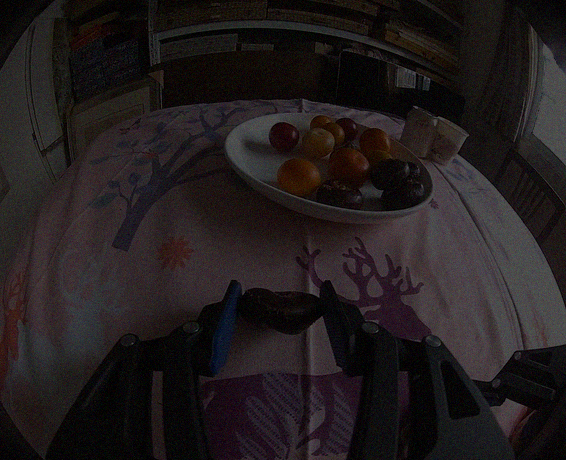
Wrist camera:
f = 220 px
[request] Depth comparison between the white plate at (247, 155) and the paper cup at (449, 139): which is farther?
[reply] paper cup
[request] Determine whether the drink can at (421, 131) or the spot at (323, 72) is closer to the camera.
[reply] drink can at (421, 131)
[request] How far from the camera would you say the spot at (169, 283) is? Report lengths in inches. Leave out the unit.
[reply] 5.6
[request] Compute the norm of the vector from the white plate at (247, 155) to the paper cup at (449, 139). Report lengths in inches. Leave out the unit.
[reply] 14.4
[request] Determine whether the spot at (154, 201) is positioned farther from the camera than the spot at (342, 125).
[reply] no
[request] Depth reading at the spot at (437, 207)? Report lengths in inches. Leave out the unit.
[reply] 9.1
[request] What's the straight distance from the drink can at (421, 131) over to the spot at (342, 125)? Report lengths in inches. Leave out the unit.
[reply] 6.4
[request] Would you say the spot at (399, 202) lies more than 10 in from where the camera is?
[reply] no
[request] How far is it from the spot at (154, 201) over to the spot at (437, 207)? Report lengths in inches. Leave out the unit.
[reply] 13.4
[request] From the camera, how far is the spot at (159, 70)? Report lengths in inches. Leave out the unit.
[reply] 27.6
